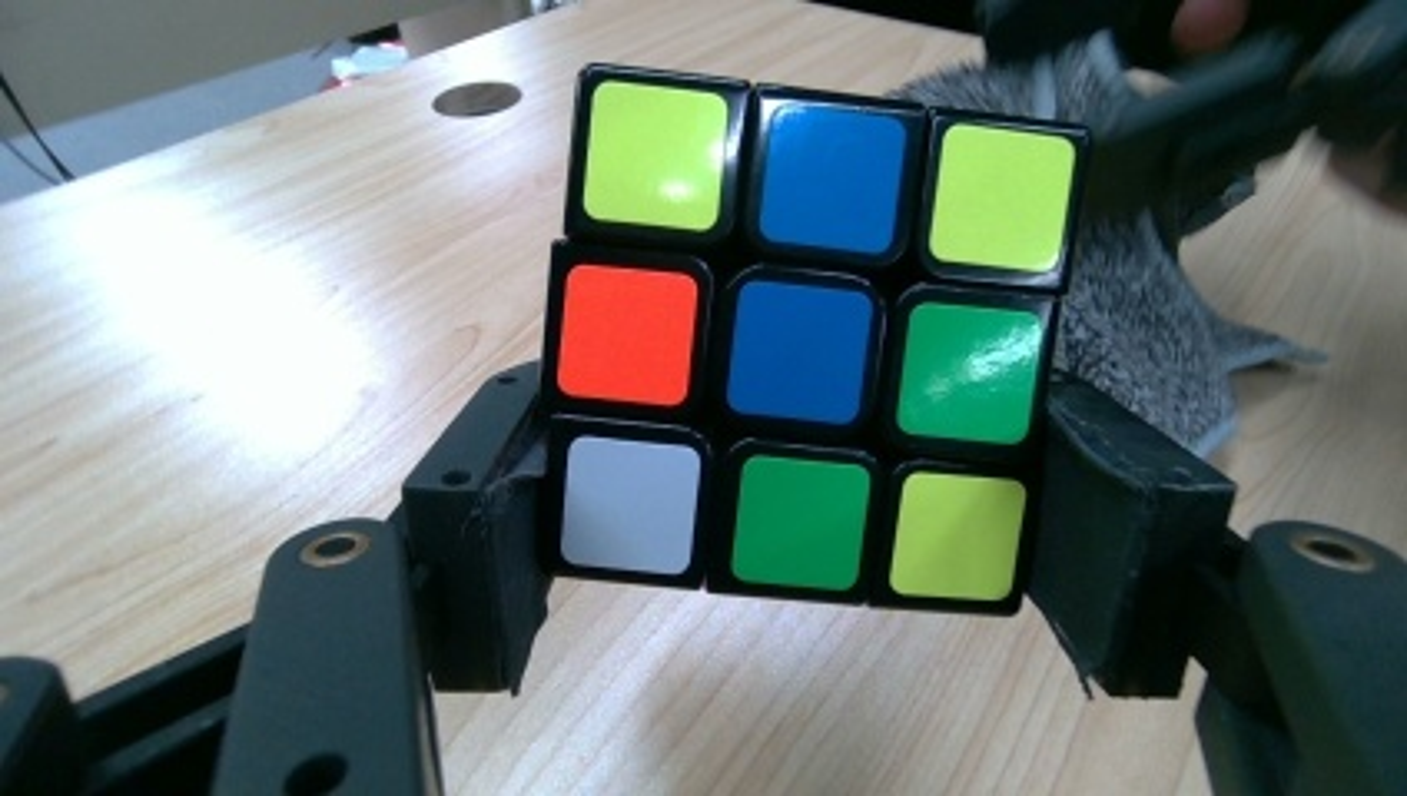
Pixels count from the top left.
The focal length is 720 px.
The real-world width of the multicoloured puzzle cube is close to 60 millimetres.
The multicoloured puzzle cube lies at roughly 84 millimetres from the camera.
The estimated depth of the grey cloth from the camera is 217 millimetres.
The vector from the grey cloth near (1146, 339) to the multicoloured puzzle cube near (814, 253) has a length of 181 millimetres.
